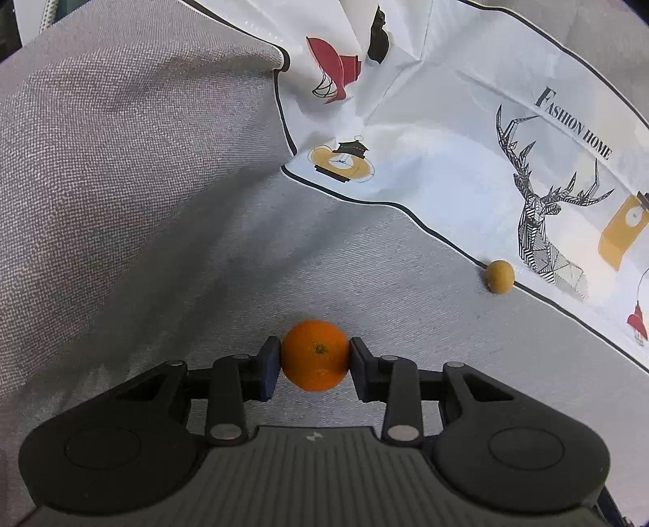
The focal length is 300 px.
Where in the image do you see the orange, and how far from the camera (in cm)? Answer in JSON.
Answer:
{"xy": [315, 355], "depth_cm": 13.3}

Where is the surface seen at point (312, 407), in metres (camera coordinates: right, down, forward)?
(-0.003, 0.084, 0.173)

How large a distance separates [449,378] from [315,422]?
11.2 centimetres

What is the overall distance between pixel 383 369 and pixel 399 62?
300 millimetres

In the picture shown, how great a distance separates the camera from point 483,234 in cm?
25.8

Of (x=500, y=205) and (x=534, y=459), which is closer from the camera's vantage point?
(x=534, y=459)

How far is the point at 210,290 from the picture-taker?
0.200m

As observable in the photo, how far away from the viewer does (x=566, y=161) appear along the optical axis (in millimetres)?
248

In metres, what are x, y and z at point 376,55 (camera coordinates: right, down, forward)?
(0.060, -0.218, 0.243)

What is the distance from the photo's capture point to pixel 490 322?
217 millimetres

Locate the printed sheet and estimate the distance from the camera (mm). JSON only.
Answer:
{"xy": [466, 170], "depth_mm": 290}

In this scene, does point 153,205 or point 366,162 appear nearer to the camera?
point 153,205

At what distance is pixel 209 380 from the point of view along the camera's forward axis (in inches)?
3.51

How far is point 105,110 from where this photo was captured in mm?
80

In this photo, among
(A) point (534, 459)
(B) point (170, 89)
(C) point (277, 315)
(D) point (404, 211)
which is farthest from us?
(D) point (404, 211)

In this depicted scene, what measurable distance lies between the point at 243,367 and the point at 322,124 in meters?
0.236

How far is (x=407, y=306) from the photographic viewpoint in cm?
21.2

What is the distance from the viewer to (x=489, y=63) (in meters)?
0.215

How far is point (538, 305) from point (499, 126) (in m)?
0.198
